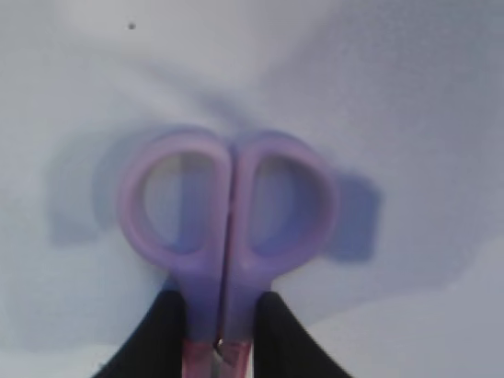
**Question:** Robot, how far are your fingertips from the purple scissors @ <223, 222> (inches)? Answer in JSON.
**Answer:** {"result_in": 1.2}

